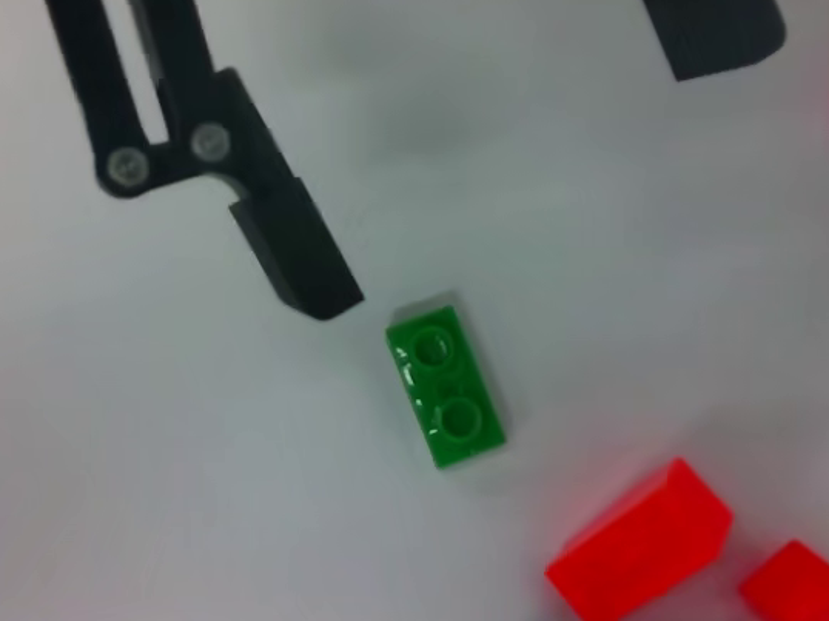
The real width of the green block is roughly 0.6 inches.
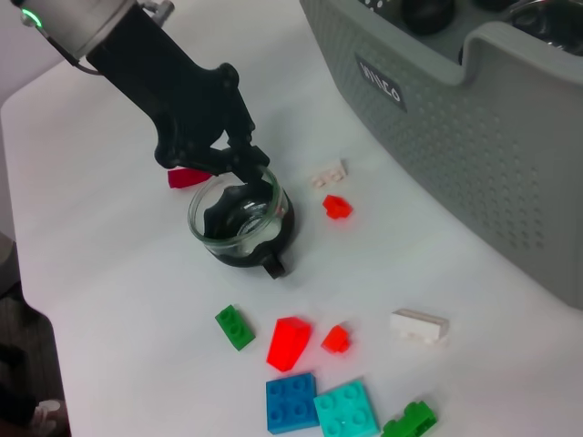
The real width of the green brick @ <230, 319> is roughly 0.6 inches.
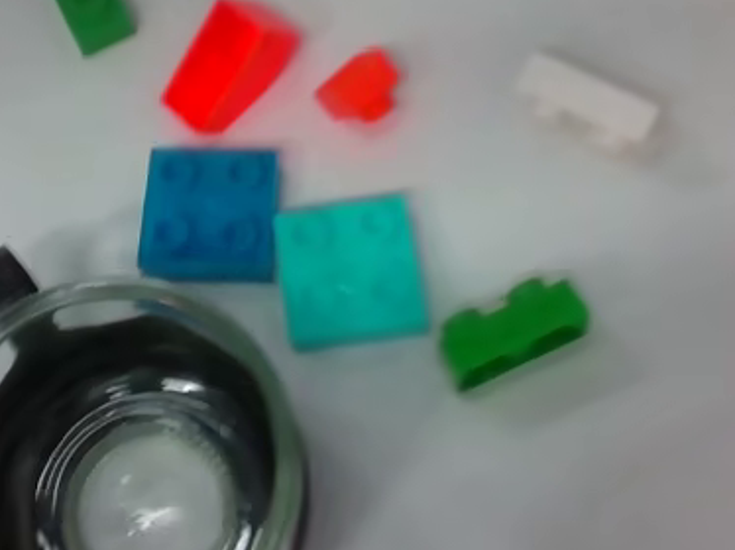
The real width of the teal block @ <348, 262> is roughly 1.2 inches.
